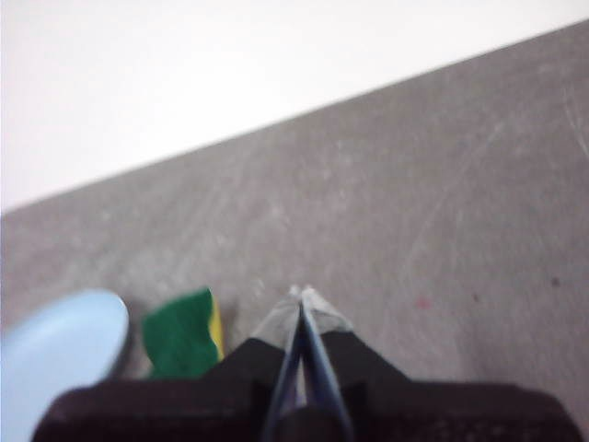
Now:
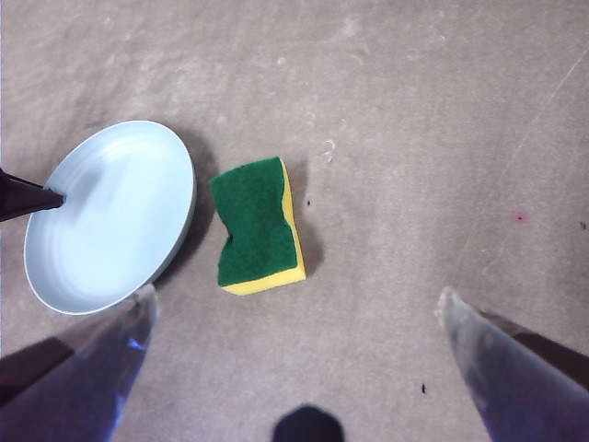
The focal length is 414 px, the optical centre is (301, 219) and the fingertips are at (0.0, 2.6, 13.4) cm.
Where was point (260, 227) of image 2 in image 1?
[185, 346]
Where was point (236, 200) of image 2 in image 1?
[165, 328]
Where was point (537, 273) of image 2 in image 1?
[444, 343]
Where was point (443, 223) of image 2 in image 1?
[359, 321]
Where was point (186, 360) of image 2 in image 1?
out of view
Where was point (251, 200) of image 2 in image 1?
[179, 325]
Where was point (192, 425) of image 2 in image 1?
out of view
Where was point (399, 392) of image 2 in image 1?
out of view
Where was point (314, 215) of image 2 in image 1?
[240, 338]
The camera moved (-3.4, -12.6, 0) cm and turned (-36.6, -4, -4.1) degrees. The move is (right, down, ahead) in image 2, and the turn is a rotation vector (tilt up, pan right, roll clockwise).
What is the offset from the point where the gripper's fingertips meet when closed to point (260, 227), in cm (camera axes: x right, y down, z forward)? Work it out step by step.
Match in image 1: (185, 346)
Lens distortion: small
Corrected for the turn = (185, 346) rotated by (36.6, 4, 4.1) degrees = (216, 64)
Disparity in y = 64 - 227 = -163 px
Pixels from centre = 64 - 219 = -155 px
Depth = (focal length × move down - pixels from centre × move ahead) / disparity = (414 × (-12.6) - (-155) × 0) / (-163) = (-5216.4 - 0) / (-163) = -5216.4 / (-163) = 32.0 cm
Right of the camera = (x - centre x) × depth / focal length = (260 - 301) × 32.0 / 414 = -3.2 cm
Down from the camera = (y - centre y) × depth / focal length = (227 - 219) × 32.0 / 414 = 0.6 cm
From the fingertips = (right, down, depth) - fingertips = (-3.2, 0.6, 32.0) - (0.0, 2.6, 13.4) = (-3.2, -2.0, 18.6) cm
Between the fingers? no
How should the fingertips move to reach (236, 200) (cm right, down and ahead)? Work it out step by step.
Match in image 1: (165, 328)
Lens distortion: small
Corrected for the turn = (165, 328) rotated by (36.6, 4, 4.1) degrees = (194, 44)
Disparity in y = 44 - 200 = -156 px
Pixels from centre = 44 - 219 = -175 px
Depth = (focal length × move down - pixels from centre × move ahead) / disparity = (414 × (-12.6) - (-175) × 0) / (-156) = (-5216.4 - 0) / (-156) = -5216.4 / (-156) = 33.4 cm
Right of the camera = (x - centre x) × depth / focal length = (236 - 301) × 33.4 / 414 = -5.2 cm
Down from the camera = (y - centre y) × depth / focal length = (200 - 219) × 33.4 / 414 = -1.5 cm
From the fingertips = (right, down, depth) - fingertips = (-5.2, -1.5, 33.4) - (0.0, 2.6, 13.4) = (-5.2, -4.1, 20.0) cm
Between the fingers? no
